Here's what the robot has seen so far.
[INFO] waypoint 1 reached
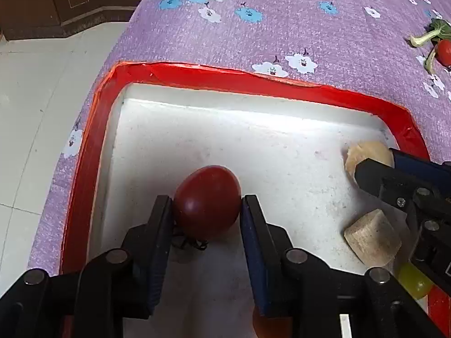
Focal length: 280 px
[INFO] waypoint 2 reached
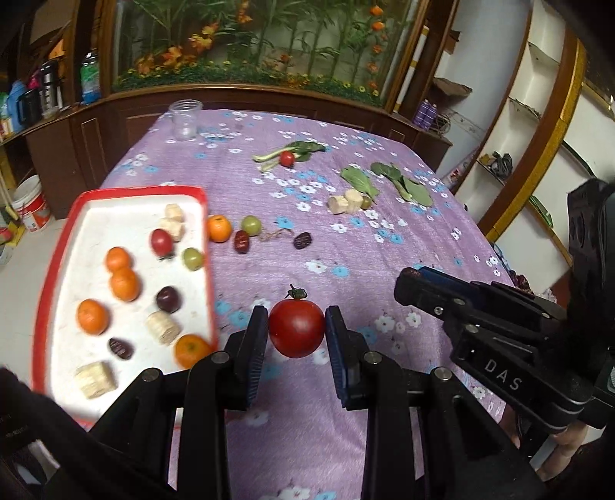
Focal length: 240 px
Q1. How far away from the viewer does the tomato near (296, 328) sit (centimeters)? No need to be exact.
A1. Maybe 11 centimeters.

